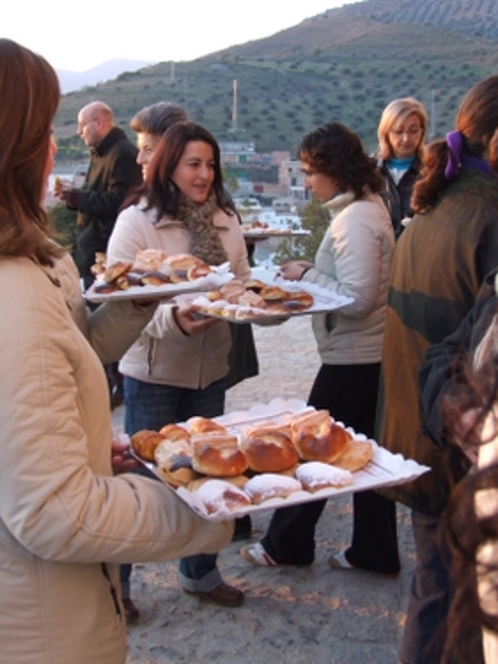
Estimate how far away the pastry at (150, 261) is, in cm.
320.0
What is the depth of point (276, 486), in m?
1.99
